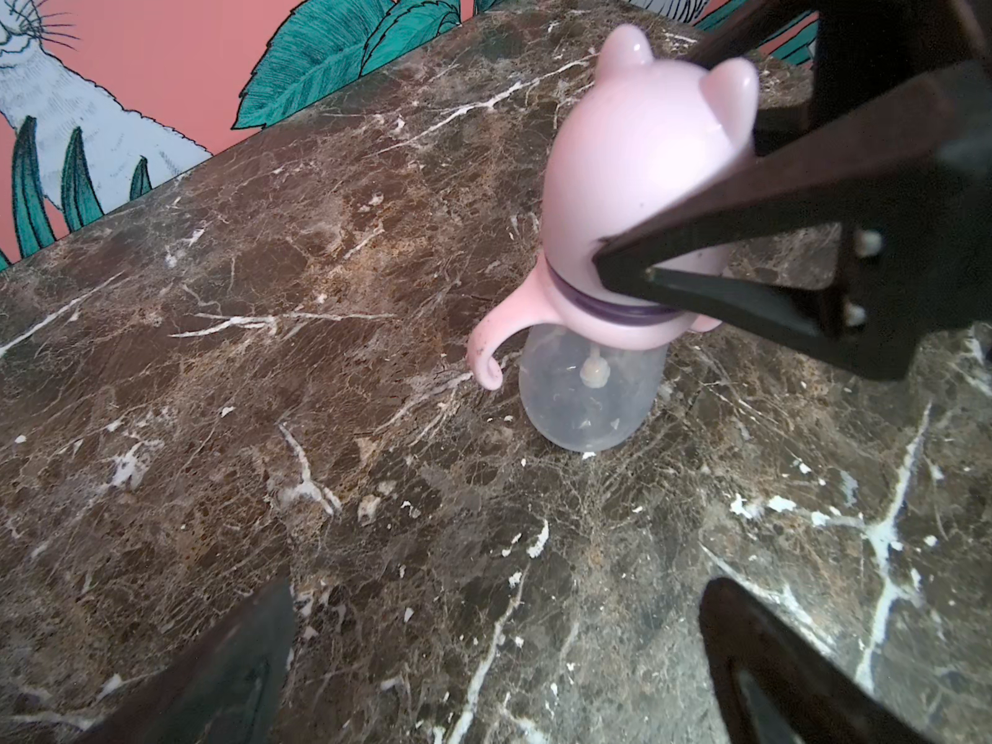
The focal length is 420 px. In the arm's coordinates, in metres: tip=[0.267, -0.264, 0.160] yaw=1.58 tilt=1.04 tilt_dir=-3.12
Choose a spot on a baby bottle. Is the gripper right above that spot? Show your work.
Baby bottle: at (656, 132)
Going straight down, the gripper lands at: (498, 626)
Error right in the picture ≈ 0.045 m
Error up in the picture ≈ 0.097 m
Picture right, in the arm's axes = (cos(yaw), sin(yaw)) = (cos(1.58), sin(1.58)) = (-0.009, 1.000)
Picture up, in the arm's axes = (-sin(yaw), cos(yaw)) = (-1.000, -0.009)
Move = error right * picture right + error up * picture up = 0.045 * (-0.009, 1.000) + 0.097 * (-1.000, -0.009) = (-0.097, 0.044) m
New position = tip + move = (0.267, -0.264) + (-0.097, 0.044) = (0.170, -0.220) m
Distance to move = sqrt((-0.097)^2 + 0.044^2) = 0.107 m
Lined up (within 0.02 m)? 0.107 >= 0.02, so no
